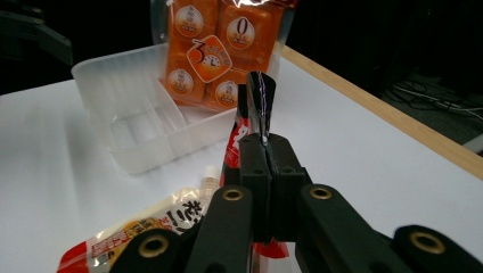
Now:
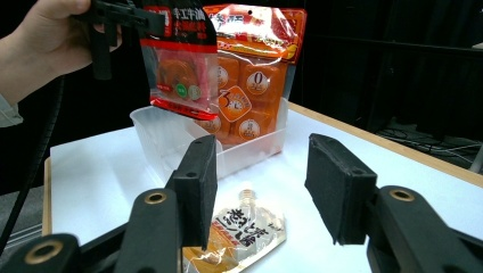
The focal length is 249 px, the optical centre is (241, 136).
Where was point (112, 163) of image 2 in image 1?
[66, 123]
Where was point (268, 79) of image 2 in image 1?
[255, 28]
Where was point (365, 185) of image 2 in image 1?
on the gripper
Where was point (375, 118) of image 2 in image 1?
[395, 69]
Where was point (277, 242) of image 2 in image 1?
hidden
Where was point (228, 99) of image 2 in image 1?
[203, 53]
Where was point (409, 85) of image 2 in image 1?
[444, 31]
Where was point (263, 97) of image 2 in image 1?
[247, 52]
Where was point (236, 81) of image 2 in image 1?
[213, 29]
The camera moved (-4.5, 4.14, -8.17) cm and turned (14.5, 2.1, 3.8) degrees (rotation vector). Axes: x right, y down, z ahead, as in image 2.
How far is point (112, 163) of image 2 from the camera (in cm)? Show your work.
Same point in image 1: (66, 123)
Lens distortion: small
With the camera's turn undone = (66, 123) rotated by (-14.5, -2.1, -3.8) degrees = (49, 200)
Disparity in x = 49 - 112 = -63 px
Pixels from centre = 49 - 241 = -192 px
Depth = (focal length × move right - pixels from centre × move ahead) / disparity = (249 × (-4.5) - (-192) × (-8.17)) / (-63) = (-1120.5 - 1568.64) / (-63) = -2689.14 / (-63) = 42.7 cm
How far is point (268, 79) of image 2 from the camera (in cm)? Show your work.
Same point in image 1: (255, 28)
Lens distortion: small
With the camera's turn undone = (255, 28) rotated by (-14.5, -2.1, -3.8) degrees = (240, 96)
Disparity in x = 240 - 268 = -28 px
Pixels from centre = 240 - 241 = -1 px
Depth = (focal length × move right - pixels from centre × move ahead) / disparity = (249 × (-4.5) - (-1) × (-8.17)) / (-28) = (-1120.5 - 8.17) / (-28) = -1128.67 / (-28) = 40.3 cm
